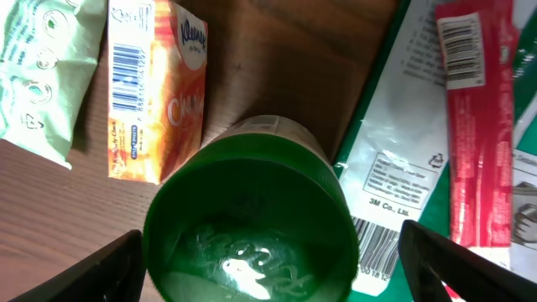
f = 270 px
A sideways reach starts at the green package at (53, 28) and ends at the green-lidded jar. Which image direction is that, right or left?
right
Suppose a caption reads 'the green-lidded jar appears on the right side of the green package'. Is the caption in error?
no
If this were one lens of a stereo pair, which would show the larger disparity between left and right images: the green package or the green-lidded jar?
the green-lidded jar
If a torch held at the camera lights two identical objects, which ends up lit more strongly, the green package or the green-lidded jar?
the green-lidded jar
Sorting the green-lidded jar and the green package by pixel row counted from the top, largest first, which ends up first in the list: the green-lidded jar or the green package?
the green-lidded jar
